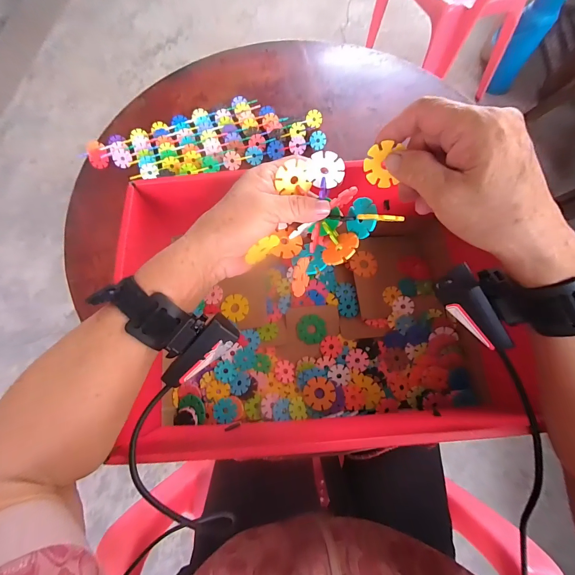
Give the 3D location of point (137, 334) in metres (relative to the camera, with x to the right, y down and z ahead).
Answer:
(-0.108, 0.034, 0.217)

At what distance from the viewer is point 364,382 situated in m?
0.408

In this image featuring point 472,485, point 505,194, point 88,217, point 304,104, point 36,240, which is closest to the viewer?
point 505,194

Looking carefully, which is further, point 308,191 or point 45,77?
point 45,77

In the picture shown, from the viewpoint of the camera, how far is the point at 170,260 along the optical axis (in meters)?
0.220

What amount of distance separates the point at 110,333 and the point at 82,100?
1.549 meters

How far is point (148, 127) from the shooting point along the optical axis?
560 mm

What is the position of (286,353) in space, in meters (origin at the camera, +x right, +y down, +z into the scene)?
(-0.001, 0.096, 0.439)

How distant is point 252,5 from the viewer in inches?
56.35

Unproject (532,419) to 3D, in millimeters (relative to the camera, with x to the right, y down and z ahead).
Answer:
(196, 105, 239)

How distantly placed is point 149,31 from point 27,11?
0.675 metres

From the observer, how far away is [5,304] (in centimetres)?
104.1

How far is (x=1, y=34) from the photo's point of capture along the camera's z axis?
4.638ft

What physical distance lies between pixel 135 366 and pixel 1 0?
2.189m

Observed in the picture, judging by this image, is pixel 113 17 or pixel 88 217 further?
pixel 113 17

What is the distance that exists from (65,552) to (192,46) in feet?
5.759

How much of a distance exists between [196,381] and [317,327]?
0.608 ft

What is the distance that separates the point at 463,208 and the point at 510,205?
0.074 ft

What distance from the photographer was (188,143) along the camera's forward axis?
0.554m

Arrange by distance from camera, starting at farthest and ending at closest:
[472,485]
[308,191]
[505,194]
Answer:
[472,485]
[308,191]
[505,194]

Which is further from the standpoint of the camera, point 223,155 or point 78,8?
point 78,8

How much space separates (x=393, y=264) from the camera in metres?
0.468

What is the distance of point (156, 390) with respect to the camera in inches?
10.56
